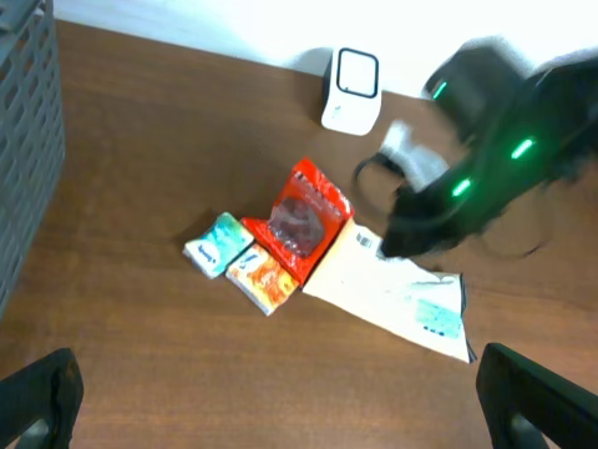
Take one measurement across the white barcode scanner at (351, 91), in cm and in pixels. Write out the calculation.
Actual span ≈ 13.3 cm
Endpoints: (350, 132), (353, 50)
Span in the image = √((353 - 350)² + (132 - 50)²) = 82 px
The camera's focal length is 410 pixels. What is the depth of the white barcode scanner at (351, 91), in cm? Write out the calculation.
Depth = focal length · actual span / span in the image = 410 · 13.3 / 82 = 66.5 cm
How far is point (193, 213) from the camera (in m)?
0.535
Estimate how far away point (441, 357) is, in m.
0.525
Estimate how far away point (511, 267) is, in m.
0.637
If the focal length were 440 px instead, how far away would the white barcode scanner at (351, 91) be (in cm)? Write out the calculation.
Depth = focal length · actual span / span in the image = 440 · 13.3 / 82 = 71.4 cm
